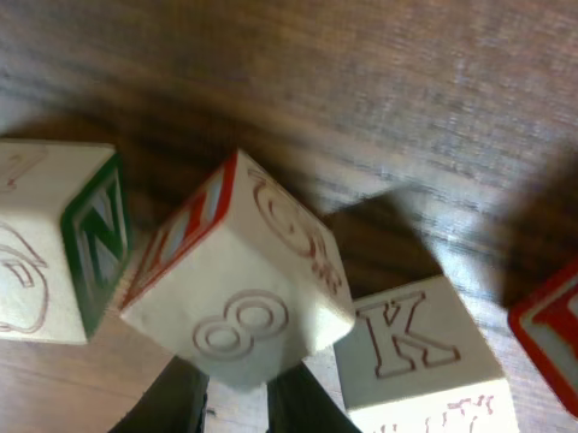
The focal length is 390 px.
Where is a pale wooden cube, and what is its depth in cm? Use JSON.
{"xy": [424, 384], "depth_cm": 7.3}
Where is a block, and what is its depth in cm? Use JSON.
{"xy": [6, 226], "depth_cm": 6.0}
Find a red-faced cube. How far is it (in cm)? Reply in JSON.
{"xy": [566, 322], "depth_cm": 8.4}
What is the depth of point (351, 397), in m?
0.078
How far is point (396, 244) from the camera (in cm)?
9.2
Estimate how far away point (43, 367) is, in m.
0.124
